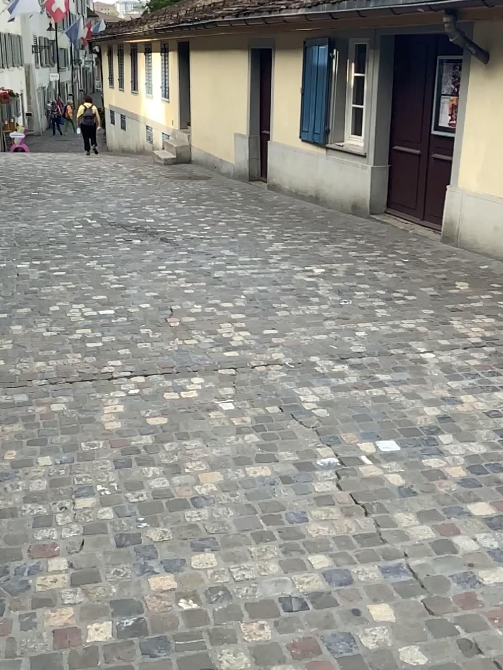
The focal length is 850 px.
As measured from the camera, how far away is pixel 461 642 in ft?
8.54

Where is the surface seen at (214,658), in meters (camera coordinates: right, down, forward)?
(-0.11, 0.94, 2.49)

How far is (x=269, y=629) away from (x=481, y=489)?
50.3 inches

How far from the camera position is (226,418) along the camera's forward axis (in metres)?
4.08

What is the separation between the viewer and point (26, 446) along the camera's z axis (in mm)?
3760

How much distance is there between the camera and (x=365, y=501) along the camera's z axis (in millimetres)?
3392

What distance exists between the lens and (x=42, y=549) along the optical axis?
2992 mm

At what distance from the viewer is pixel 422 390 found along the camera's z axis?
451 cm

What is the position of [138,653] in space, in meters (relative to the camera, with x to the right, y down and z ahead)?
(-0.33, 0.93, 2.49)

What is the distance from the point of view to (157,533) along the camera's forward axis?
312 cm

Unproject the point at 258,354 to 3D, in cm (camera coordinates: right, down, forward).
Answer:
(4, 11, 494)

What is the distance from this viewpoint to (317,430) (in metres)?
4.00

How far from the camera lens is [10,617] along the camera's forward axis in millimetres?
2630
